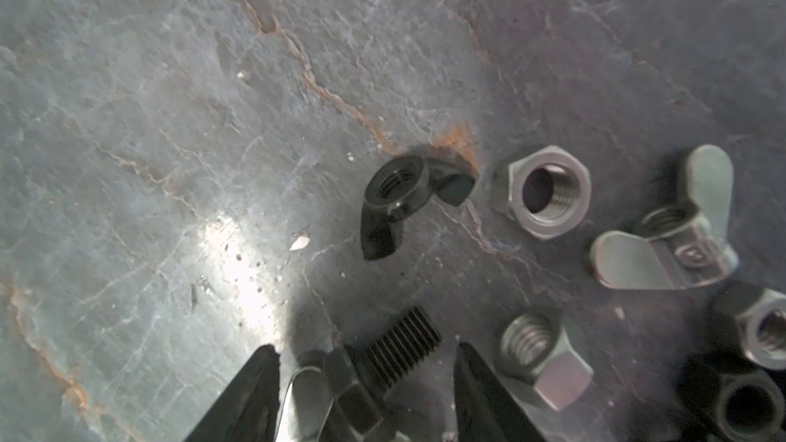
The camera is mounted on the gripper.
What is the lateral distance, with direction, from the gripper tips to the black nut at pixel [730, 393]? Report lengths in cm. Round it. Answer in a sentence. Compared with the fingertips, the black nut at pixel [730, 393] sits off to the side by 11 cm to the right.
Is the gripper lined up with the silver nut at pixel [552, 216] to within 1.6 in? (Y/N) N.
